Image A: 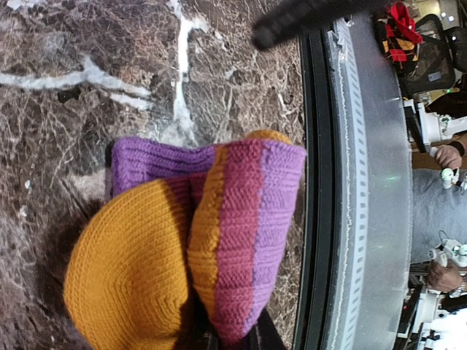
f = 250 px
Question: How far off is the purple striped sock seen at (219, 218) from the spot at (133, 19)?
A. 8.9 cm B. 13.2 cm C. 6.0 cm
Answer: A

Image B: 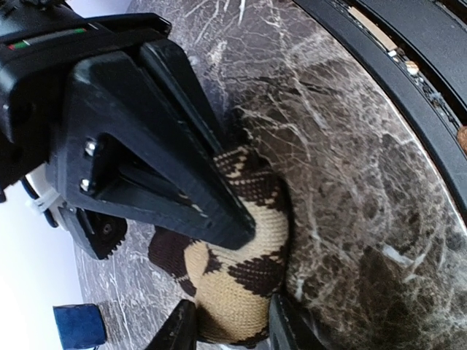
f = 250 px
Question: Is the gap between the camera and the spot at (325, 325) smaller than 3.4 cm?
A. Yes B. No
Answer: B

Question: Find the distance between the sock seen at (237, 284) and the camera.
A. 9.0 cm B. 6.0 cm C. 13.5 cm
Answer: A

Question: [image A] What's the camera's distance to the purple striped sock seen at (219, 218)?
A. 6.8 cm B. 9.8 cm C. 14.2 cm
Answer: A

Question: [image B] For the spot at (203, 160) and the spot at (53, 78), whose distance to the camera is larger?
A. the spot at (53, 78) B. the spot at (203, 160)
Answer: B

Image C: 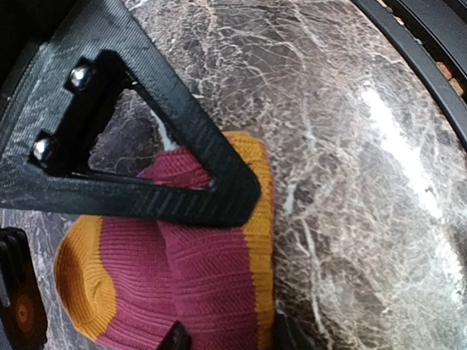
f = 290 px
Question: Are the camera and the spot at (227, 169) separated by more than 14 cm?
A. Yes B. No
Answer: B

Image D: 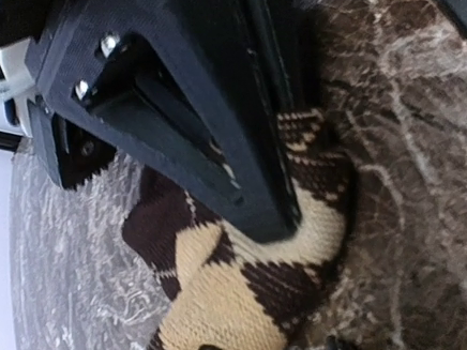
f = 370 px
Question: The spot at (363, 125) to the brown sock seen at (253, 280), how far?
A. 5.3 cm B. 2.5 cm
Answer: A

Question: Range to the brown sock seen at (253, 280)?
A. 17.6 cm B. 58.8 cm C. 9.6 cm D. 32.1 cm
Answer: C

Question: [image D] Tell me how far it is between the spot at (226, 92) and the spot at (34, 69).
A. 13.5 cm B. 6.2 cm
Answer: B

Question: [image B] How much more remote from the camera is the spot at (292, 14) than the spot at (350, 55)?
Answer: 2.0 cm

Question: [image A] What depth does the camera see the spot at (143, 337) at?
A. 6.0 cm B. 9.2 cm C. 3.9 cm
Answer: A

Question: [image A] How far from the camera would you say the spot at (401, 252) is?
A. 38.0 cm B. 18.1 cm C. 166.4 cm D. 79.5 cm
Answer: A

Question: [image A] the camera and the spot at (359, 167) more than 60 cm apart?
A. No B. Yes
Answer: A

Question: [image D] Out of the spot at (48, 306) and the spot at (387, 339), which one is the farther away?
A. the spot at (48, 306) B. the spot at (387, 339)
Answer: A

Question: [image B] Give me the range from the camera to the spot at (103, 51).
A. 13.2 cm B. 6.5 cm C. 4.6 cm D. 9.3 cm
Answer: B

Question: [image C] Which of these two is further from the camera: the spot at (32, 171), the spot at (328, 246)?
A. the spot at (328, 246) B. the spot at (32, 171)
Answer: A

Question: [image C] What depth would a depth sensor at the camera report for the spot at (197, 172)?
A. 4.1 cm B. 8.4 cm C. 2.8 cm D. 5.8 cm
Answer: B

